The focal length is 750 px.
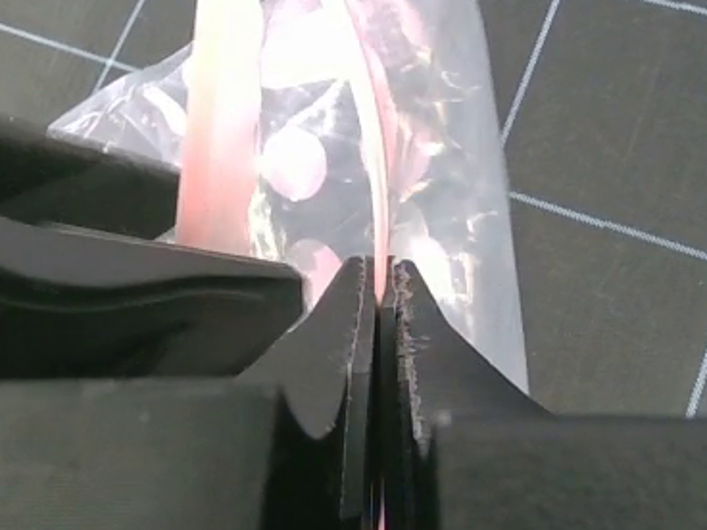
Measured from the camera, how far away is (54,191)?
14.7 centimetres

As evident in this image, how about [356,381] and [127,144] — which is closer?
[356,381]

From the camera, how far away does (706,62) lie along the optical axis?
31.4cm

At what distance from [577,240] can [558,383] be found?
0.195 feet

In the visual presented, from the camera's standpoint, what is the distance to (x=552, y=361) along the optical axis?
0.309 meters

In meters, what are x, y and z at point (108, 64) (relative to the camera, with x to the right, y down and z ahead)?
(-0.128, -0.105, 0.390)

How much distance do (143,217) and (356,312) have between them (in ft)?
0.241

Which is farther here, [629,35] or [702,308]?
[629,35]

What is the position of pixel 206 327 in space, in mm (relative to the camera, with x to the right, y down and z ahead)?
(-25, 10, 132)

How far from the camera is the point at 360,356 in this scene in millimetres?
96

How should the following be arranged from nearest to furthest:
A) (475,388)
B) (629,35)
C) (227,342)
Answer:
(475,388), (227,342), (629,35)

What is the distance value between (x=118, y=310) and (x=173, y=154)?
0.867ft

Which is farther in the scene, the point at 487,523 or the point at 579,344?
the point at 579,344

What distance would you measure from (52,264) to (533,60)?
0.282 metres

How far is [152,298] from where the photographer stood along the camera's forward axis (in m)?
0.114

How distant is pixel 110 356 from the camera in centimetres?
11.6

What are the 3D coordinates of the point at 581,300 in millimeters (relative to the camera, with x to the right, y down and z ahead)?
(95, 14, 310)

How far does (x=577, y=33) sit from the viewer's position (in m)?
0.331

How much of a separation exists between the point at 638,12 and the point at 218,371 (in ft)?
0.897

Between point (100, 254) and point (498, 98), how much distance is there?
25.8 centimetres

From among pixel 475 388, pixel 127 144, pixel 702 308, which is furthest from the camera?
pixel 127 144

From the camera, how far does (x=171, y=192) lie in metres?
0.170

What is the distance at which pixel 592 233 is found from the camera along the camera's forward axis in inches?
12.35
